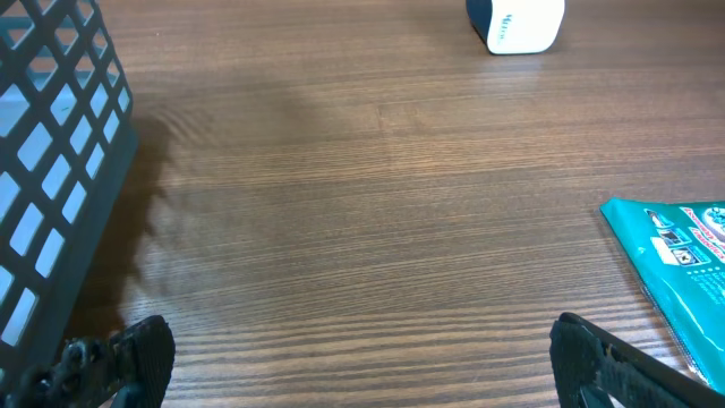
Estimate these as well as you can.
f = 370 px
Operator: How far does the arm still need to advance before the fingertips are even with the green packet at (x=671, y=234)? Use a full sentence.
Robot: For the fingertips to be even with the green packet at (x=671, y=234), the arm must advance 16 centimetres.
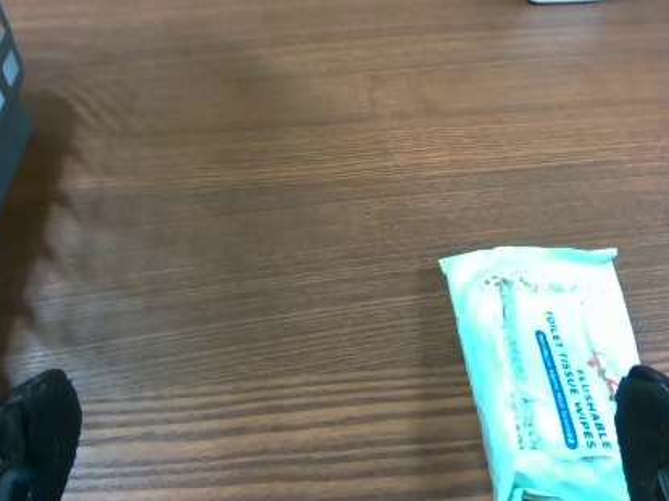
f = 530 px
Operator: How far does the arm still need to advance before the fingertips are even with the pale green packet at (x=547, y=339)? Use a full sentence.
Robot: For the fingertips to be even with the pale green packet at (x=547, y=339), the arm must advance 10 centimetres.
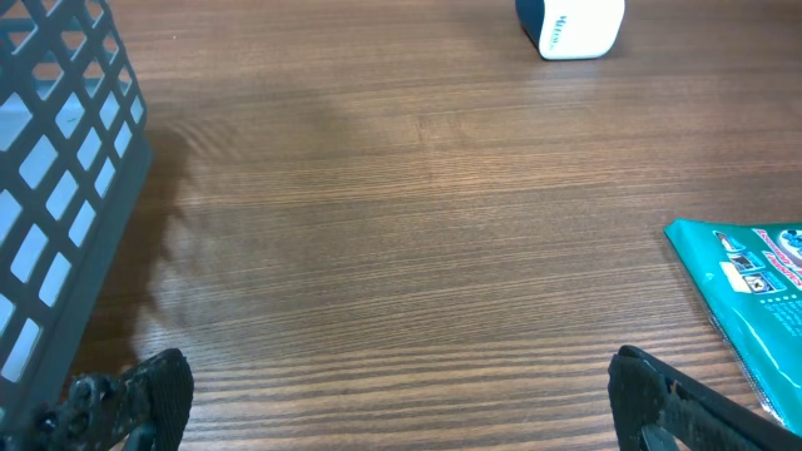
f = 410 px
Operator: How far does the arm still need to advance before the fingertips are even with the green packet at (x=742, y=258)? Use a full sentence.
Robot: For the fingertips to be even with the green packet at (x=742, y=258), the arm must advance 16 centimetres.
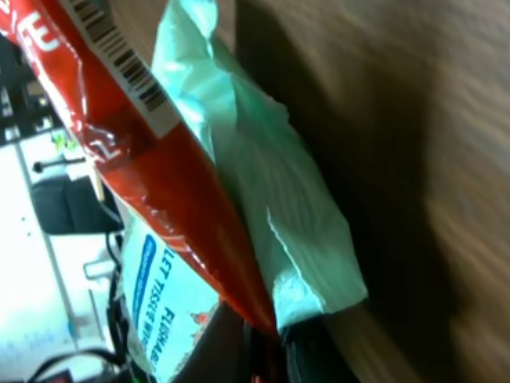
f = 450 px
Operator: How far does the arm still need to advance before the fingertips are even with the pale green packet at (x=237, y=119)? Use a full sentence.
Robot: For the fingertips to be even with the pale green packet at (x=237, y=119), the arm must advance 1 centimetre.
